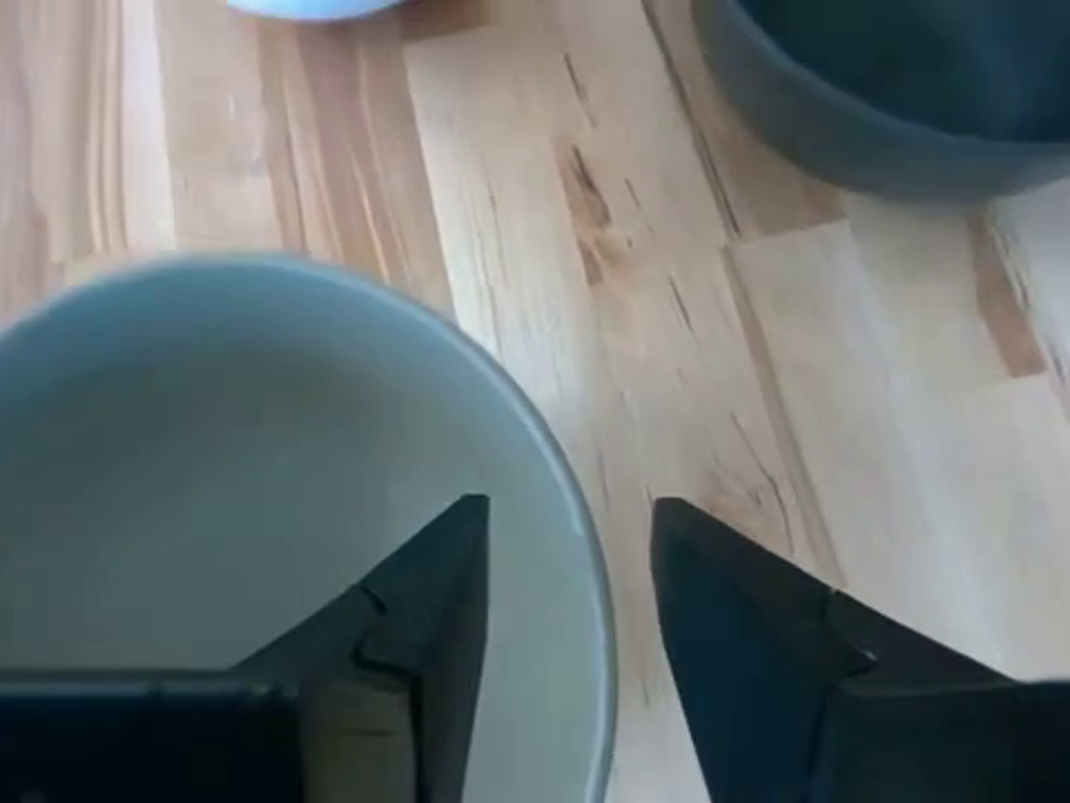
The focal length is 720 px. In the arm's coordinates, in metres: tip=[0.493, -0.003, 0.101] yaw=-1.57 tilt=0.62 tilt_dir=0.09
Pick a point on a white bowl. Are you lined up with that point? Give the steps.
White bowl: pixel (179, 458)
Where the gripper would land if lowered straight down: (577, 569)
Gap right in the picture ≈ -0.084 m
Gap up in the picture ≈ 0.019 m
Picture right, in the arm's axes = (cos(yaw), sin(yaw)) = (cos(-1.57), sin(-1.57)) = (0.001, -1.000)
Picture up, in the arm's axes = (-sin(yaw), cos(yaw)) = (1.000, 0.001)
Move = gap right × picture right + gap up × picture up = -0.084 × (0.001, -1.000) + 0.019 × (1.000, 0.001) = (0.019, 0.084) m
New position = tip + move = (0.493, -0.003) + (0.019, 0.084) = (0.512, 0.081) m
Distance to move = √(0.019² + 0.084²) = 0.086 m
Lined up (within 0.02 m)? 0.086 ≥ 0.02, so no
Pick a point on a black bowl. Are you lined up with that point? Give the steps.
Black bowl: pixel (930, 99)
Where the gripper would land if lowered straight down: (577, 569)
Gap right in the picture ≈ 0.120 m
Gap up in the picture ≈ 0.151 m
Picture right, in the arm's axes = (cos(yaw), sin(yaw)) = (cos(-1.57), sin(-1.57)) = (0.001, -1.000)
Picture up, in the arm's axes = (-sin(yaw), cos(yaw)) = (1.000, 0.001)
Move = gap right × picture right + gap up × picture up = 0.120 × (0.001, -1.000) + 0.151 × (1.000, 0.001) = (0.151, -0.120) m
New position = tip + move = (0.493, -0.003) + (0.151, -0.120) = (0.644, -0.123) m
Distance to move = √(0.151² + (-0.120)²) = 0.193 m
Lined up (within 0.02 m)? 0.193 ≥ 0.02, so no
